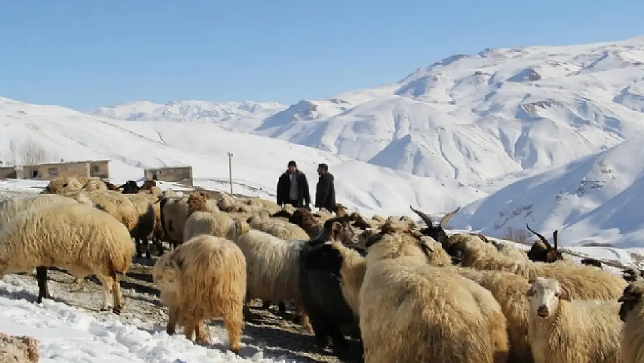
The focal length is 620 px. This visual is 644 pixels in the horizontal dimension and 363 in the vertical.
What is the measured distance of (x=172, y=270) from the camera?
8.46 m

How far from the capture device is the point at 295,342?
965 cm

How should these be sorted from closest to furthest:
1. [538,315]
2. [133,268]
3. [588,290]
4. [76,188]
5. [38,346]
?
1. [38,346]
2. [538,315]
3. [588,290]
4. [133,268]
5. [76,188]

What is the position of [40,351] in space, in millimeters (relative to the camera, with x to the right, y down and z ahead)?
(-2464, 1485, 5434)

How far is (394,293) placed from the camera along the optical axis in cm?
645

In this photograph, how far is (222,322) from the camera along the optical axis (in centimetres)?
1005

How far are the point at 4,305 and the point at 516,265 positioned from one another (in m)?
6.93

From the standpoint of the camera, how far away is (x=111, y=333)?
22.6ft

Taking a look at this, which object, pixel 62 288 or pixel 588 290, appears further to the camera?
pixel 62 288

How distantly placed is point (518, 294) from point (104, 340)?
476cm

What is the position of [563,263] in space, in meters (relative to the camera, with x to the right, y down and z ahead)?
(3.55, 1.21, 9.12)

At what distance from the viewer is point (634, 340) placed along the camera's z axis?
521 cm

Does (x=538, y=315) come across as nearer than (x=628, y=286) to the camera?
No

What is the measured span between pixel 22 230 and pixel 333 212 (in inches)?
497

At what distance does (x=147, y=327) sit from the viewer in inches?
327

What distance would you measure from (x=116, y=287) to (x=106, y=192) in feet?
22.3

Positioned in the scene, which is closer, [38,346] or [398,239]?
[38,346]

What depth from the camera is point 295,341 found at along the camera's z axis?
9.71 meters

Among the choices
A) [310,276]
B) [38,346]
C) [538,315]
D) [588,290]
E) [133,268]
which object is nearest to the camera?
[38,346]

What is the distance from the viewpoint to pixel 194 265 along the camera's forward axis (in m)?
8.23

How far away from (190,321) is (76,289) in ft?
10.2

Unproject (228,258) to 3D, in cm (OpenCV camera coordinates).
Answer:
(-126, 103, 833)

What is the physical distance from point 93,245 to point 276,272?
3.05 m
